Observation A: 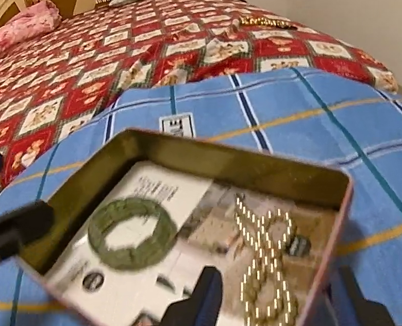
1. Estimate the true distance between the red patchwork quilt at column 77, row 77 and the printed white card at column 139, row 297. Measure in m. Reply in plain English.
From the red patchwork quilt at column 77, row 77 to the printed white card at column 139, row 297 it is 0.514 m.
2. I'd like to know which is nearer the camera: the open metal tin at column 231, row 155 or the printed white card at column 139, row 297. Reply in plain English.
Of the printed white card at column 139, row 297 and the open metal tin at column 231, row 155, the one nearer the lens is the printed white card.
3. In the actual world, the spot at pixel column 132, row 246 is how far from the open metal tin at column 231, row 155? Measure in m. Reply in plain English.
Between the spot at pixel column 132, row 246 and the open metal tin at column 231, row 155, the distance is 0.095 m.
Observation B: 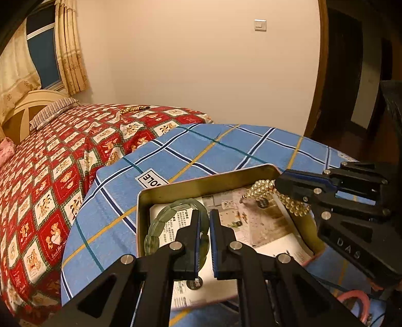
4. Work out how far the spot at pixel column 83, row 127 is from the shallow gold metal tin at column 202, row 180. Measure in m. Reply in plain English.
distance from the spot at pixel column 83, row 127 to the shallow gold metal tin at column 202, row 180 is roughly 0.694 m
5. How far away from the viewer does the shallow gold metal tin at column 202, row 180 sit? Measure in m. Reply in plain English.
From the lens, the shallow gold metal tin at column 202, row 180 is about 0.209 m away.
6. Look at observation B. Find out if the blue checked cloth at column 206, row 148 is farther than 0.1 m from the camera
yes
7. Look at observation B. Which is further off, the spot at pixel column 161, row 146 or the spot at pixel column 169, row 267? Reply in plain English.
From the camera's viewpoint, the farther of the spot at pixel column 161, row 146 and the spot at pixel column 169, row 267 is the spot at pixel column 161, row 146.
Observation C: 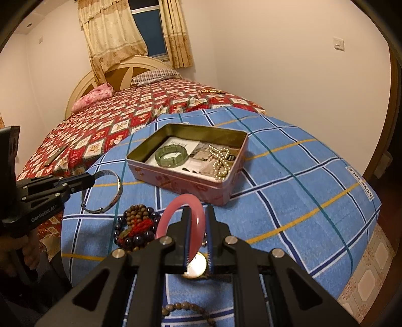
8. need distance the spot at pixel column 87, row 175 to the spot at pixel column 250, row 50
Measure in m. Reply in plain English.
Measured in 3D, the distance from the spot at pixel column 87, row 175 to the spot at pixel column 250, row 50 is 1.873 m.
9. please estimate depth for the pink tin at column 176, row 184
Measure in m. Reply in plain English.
Looking through the camera, the pink tin at column 176, row 184 is about 0.232 m away.
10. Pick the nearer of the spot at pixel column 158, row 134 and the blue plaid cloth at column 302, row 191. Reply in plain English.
Comparing how far the spot at pixel column 158, row 134 and the blue plaid cloth at column 302, row 191 are from the camera, the nearer is the blue plaid cloth at column 302, row 191.
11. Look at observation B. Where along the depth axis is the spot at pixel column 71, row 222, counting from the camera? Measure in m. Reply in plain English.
The depth of the spot at pixel column 71, row 222 is 0.216 m.
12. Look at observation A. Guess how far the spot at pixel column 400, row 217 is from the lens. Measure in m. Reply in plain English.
From the lens, the spot at pixel column 400, row 217 is about 0.187 m away.
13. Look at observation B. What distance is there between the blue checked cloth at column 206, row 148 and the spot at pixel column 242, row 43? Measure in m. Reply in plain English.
The 3D distance between the blue checked cloth at column 206, row 148 and the spot at pixel column 242, row 43 comes to 1.077 m.
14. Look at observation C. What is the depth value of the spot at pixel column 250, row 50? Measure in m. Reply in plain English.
The camera's distance to the spot at pixel column 250, row 50 comes out to 1.236 m.
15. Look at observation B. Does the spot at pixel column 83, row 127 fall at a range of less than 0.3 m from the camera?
no
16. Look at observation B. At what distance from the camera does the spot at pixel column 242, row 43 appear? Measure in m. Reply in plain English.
From the lens, the spot at pixel column 242, row 43 is about 0.892 m away.
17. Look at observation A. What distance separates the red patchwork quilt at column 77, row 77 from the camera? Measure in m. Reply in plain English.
From the look of it, the red patchwork quilt at column 77, row 77 is 0.585 m from the camera.
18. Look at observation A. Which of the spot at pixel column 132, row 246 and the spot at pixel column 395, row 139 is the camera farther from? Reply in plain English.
For the spot at pixel column 132, row 246 versus the spot at pixel column 395, row 139, the deeper object is the spot at pixel column 395, row 139.
